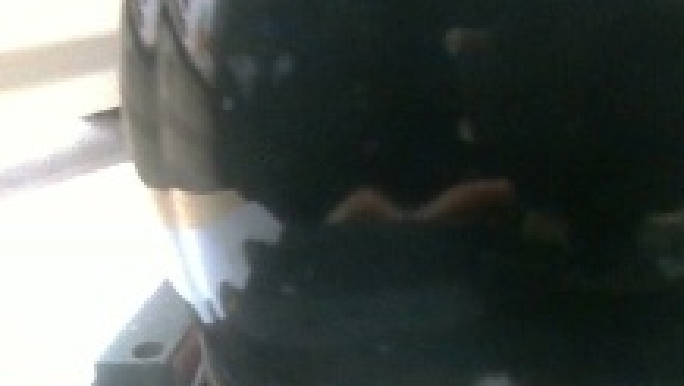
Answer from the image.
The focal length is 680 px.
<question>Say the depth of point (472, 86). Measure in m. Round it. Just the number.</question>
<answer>0.04</answer>
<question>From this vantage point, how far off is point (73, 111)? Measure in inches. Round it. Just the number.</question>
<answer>57</answer>
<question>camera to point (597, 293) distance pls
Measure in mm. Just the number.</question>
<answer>43</answer>
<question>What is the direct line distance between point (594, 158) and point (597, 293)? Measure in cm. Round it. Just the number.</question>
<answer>1</answer>
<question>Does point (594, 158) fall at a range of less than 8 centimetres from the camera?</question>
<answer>yep</answer>
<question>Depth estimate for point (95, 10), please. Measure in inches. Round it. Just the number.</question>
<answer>55</answer>
